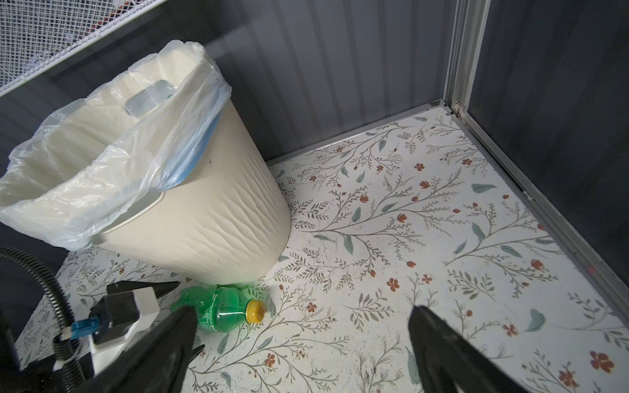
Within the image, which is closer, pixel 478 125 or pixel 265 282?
pixel 265 282

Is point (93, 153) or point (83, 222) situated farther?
point (93, 153)

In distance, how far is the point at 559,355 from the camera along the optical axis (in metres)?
0.231

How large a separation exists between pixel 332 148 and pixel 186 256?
370 millimetres

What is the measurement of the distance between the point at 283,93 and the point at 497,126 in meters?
0.426

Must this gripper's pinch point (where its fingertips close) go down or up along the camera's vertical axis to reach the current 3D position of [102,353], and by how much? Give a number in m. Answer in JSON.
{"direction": "down", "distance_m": 0.104}

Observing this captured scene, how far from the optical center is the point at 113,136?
1.181 feet

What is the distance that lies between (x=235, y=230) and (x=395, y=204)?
0.272 meters

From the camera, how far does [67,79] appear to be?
43.0 centimetres

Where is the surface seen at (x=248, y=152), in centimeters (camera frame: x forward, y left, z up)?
(30.9, 7.6, 5.1)

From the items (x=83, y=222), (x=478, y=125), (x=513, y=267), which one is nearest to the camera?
(x=83, y=222)

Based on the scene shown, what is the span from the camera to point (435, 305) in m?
0.291

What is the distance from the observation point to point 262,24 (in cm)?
38.9

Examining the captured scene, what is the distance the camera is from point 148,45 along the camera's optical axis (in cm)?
39.9

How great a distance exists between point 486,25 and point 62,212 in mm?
613

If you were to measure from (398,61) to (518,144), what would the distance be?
25.6 centimetres

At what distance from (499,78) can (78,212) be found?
0.592 meters

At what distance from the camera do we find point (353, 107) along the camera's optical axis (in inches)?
20.50

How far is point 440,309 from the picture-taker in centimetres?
28.6

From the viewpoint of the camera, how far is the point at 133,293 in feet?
0.733

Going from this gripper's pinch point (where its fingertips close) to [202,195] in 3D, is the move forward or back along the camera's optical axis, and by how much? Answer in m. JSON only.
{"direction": "forward", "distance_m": 0.150}

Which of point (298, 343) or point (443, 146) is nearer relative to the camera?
point (298, 343)

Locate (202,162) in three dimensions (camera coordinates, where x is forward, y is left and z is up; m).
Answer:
(0.232, 0.105, 0.028)

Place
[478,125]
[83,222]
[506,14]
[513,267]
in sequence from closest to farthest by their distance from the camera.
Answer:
[83,222] < [513,267] < [506,14] < [478,125]

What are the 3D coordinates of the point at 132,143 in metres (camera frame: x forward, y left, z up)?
(0.176, 0.136, 0.036)

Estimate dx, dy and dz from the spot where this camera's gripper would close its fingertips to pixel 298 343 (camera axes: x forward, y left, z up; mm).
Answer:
(229, 5, -158)

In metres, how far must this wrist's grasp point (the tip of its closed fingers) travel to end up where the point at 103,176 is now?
0.184
